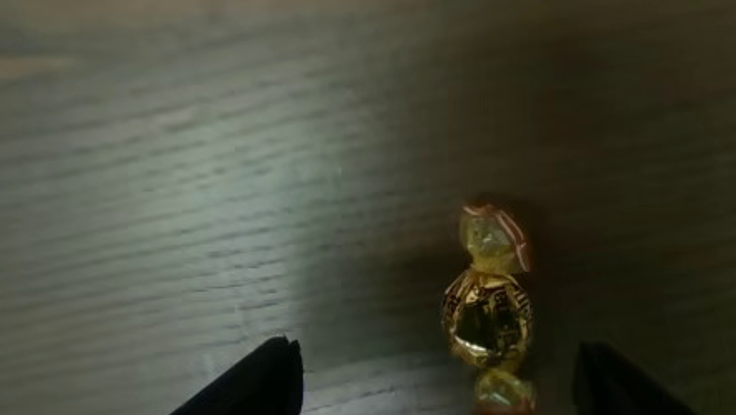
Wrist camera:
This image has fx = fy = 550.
### Quick check: fingertips to the gold-wrapped candy, along the approach axis, how far in cm? Answer in a sentence.
The forward distance from the fingertips along the gripper's axis to the gold-wrapped candy is 2.4 cm.

### Does the direction the gripper faces take it within 4 cm of the gold-wrapped candy? Reply YES or NO.
YES

